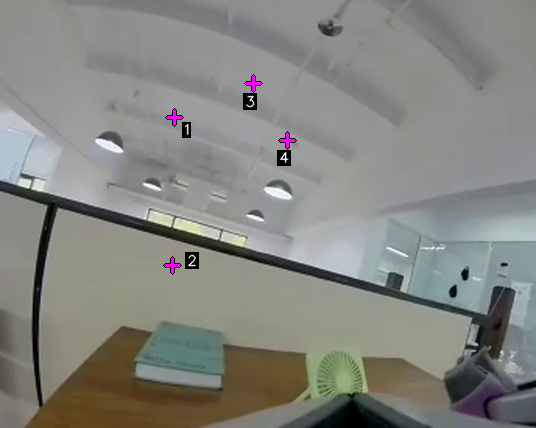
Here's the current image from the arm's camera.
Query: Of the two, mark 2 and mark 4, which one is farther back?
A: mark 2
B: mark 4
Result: B: mark 4
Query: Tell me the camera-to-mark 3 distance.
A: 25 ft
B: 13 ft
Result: B: 13 ft
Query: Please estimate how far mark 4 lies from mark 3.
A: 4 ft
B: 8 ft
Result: A: 4 ft
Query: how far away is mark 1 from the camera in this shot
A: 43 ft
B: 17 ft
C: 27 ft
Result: B: 17 ft
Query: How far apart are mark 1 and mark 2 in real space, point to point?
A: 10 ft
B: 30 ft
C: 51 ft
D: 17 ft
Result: D: 17 ft
